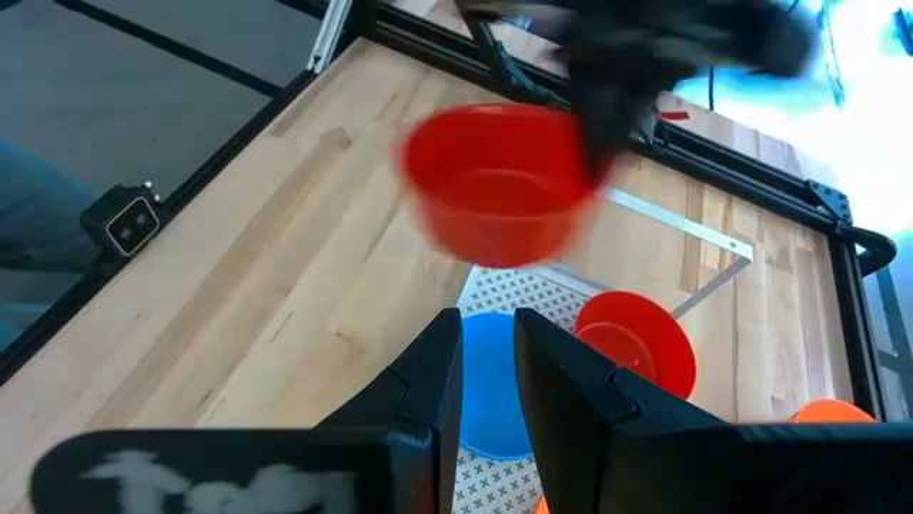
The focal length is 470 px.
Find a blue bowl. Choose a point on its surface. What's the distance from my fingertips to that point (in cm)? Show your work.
Where the fingertips would meet: at (499, 334), depth: about 10.9 cm
Blue bowl: at (492, 426), depth: about 39.3 cm
Ahead = object depth - fingertip depth = 39.3 - 10.9 = 28.4 cm
Right of the fingertips: about 2.2 cm
Down from the fingertips: about 12.6 cm
Straight-line distance = sqrt(ahead^2 + right^2 + down^2) = sqrt(28.4^2 + 2.2^2 + 12.6^2) = 31.1 cm
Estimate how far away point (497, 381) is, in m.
0.417
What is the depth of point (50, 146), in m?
1.434
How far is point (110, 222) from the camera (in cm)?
37.8
